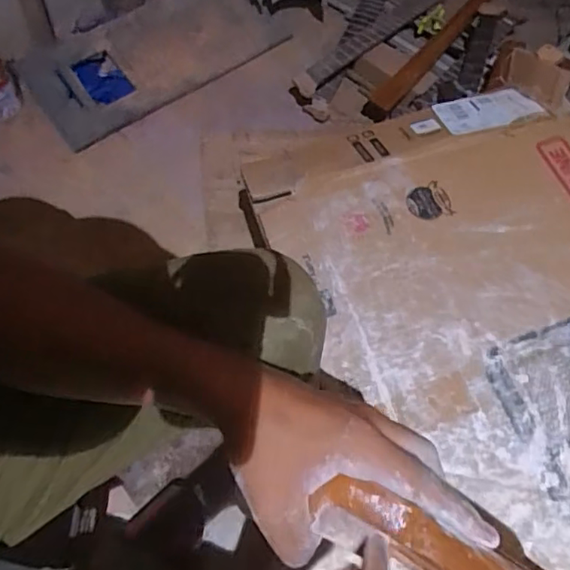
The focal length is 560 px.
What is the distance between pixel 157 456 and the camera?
1.034 meters

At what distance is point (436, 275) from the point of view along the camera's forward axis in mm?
702

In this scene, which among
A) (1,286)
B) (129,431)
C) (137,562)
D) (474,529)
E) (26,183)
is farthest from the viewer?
(26,183)

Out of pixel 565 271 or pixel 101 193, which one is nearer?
pixel 565 271

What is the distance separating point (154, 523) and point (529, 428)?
63.0 centimetres

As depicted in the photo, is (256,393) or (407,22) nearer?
(256,393)

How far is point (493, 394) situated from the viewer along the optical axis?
64.4cm

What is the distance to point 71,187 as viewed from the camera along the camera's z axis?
1232 mm

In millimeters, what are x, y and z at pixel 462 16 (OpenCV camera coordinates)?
(440, -663, 1263)

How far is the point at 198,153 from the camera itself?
1250 mm

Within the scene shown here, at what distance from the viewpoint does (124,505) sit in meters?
1.001

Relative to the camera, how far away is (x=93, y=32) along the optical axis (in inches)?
51.19

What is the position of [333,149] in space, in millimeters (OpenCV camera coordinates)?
(74, -209, 821)

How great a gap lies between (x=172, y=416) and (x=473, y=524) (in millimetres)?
225

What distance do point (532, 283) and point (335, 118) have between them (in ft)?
2.451

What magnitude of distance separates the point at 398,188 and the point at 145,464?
2.104 feet

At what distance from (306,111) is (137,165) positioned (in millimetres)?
407

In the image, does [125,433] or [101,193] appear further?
[101,193]

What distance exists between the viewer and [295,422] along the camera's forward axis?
0.343m

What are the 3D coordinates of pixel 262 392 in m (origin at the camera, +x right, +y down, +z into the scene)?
(-0.012, 0.061, 0.355)

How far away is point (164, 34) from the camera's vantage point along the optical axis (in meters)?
1.351

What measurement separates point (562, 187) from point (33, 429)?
0.677 metres

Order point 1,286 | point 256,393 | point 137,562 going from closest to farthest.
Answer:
point 256,393
point 1,286
point 137,562
